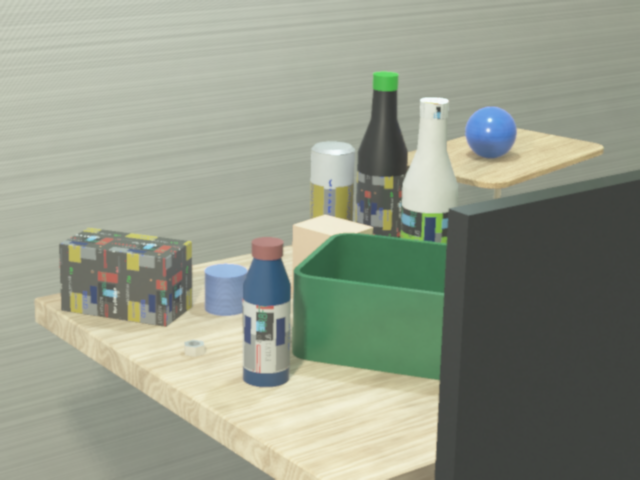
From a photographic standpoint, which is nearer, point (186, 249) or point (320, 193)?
point (186, 249)

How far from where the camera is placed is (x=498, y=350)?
98.8cm

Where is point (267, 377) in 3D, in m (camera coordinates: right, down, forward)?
(-0.050, 0.130, 1.318)

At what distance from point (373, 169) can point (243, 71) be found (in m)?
0.499

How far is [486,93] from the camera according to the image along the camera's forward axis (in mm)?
2382

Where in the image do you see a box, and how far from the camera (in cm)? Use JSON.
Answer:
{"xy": [126, 276], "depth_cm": 146.5}

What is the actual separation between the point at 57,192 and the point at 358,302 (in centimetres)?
71.1

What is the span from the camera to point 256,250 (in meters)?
1.292

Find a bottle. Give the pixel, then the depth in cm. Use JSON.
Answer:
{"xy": [382, 161], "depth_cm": 162.2}

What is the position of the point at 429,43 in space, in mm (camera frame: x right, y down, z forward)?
(179, -321, 2274)

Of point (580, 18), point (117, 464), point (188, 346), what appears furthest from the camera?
point (580, 18)

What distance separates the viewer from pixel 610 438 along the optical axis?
1.096m

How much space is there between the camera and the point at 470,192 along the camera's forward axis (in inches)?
95.25

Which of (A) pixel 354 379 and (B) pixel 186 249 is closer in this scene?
(A) pixel 354 379

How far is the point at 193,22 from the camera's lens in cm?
198.9

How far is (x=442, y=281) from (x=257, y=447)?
0.352 metres

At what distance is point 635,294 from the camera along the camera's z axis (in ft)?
3.505

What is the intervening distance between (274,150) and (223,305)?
0.671 metres

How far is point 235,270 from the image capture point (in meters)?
1.512
